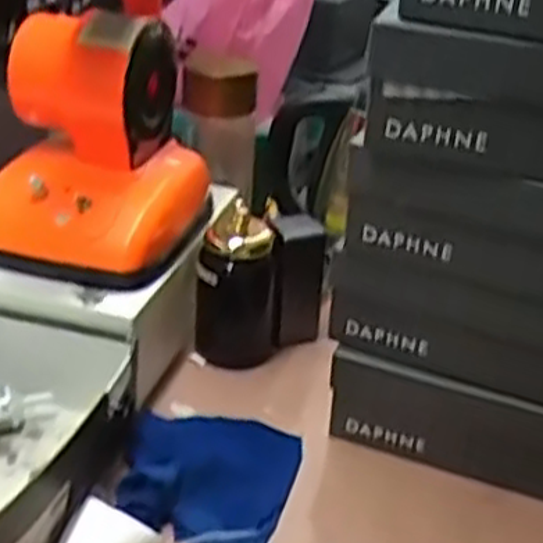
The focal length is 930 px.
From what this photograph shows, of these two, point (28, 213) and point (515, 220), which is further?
point (28, 213)

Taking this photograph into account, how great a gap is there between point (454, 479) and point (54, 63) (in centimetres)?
50.3

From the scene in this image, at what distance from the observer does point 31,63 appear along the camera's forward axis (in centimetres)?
84.5

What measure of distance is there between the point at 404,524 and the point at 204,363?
27.5 cm

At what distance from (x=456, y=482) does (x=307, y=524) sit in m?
0.15

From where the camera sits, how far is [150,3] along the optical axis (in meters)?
0.89

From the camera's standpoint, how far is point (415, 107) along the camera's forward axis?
0.65 metres

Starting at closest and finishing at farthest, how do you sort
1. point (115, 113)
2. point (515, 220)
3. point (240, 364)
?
point (515, 220), point (115, 113), point (240, 364)

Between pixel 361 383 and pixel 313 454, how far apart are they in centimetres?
8.5

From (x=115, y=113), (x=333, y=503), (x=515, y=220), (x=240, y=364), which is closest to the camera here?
(x=515, y=220)

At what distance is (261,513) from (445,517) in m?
0.15

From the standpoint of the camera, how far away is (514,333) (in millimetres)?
718

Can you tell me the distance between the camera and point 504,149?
65.3 cm

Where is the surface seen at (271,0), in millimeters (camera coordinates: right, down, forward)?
(0, -310, 1078)

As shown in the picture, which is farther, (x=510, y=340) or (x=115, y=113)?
(x=115, y=113)

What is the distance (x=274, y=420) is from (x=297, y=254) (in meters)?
0.16

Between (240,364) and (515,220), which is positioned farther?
(240,364)

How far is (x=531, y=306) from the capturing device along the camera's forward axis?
0.71 meters

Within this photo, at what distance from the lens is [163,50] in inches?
34.31

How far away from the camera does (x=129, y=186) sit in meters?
0.86

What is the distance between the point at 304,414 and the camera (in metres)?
0.87

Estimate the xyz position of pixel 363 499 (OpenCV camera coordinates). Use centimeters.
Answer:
(7.5, 18.6, 75.6)

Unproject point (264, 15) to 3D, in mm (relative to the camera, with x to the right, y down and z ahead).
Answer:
(-8, -300, 1105)
